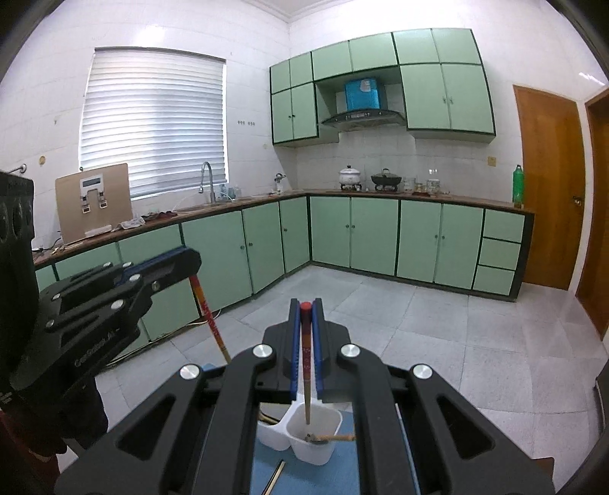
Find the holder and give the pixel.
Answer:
(316,432)

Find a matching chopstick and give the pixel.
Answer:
[306,381]

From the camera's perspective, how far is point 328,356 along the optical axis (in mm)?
82

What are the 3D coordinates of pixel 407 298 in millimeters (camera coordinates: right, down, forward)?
(806, 390, 1709)

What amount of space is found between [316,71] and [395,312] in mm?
2372

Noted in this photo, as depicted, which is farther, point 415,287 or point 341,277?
point 341,277

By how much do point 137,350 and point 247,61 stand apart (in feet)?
9.670

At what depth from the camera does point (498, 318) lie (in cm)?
121.6

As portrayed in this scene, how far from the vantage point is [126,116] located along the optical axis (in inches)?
47.50

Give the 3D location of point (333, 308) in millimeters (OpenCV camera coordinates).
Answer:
(203, 436, 1686)

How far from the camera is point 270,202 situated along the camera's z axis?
6.241 ft

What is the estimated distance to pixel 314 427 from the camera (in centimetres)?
28.6

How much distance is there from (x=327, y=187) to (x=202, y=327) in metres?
2.054

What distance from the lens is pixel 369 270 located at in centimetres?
213.9

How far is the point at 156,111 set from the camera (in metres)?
1.400

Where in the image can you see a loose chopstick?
(276, 476)

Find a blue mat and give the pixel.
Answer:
(312, 476)

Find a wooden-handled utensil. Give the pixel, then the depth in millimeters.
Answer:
[335, 438], 201 millimeters

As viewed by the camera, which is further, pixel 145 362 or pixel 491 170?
pixel 491 170

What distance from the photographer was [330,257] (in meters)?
2.366

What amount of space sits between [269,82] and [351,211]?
73.98 inches

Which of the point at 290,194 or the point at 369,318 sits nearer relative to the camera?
the point at 369,318
